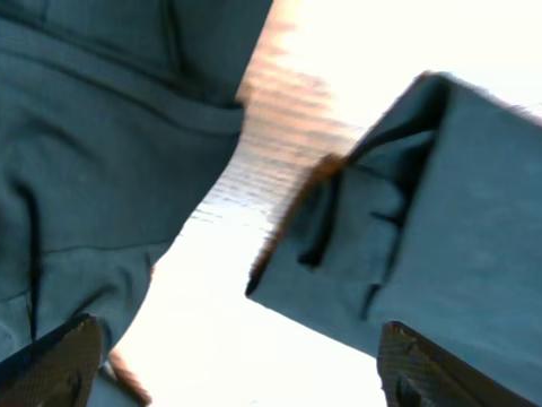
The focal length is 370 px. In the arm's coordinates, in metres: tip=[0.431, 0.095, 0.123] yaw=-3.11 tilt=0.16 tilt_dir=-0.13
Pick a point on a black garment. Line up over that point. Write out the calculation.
Black garment: at (442, 241)
Going straight down, the gripper lands at: (275, 171)
Offset right in the picture: about 0.084 m
Offset up in the picture: about -0.020 m
Picture right, in the arm's axes = (cos(yaw), sin(yaw)) = (cos(-3.11), sin(-3.11)) = (-1.000, -0.032)
Picture up, in the arm's axes = (-sin(yaw), cos(yaw)) = (0.032, -1.000)
Move = offset right * picture right + offset up * picture up = 0.084 * (-1.000, -0.032) + (-0.020) * (0.032, -1.000) = (-0.085, 0.017) m
Goal = tip + move = (0.431, 0.095) + (-0.085, 0.017) = (0.346, 0.112) m
Distance to move = sqrt((-0.085)^2 + 0.017^2) = 0.087 m
Lined up before the move (within 0.02 m)? 0.087 >= 0.02, so no
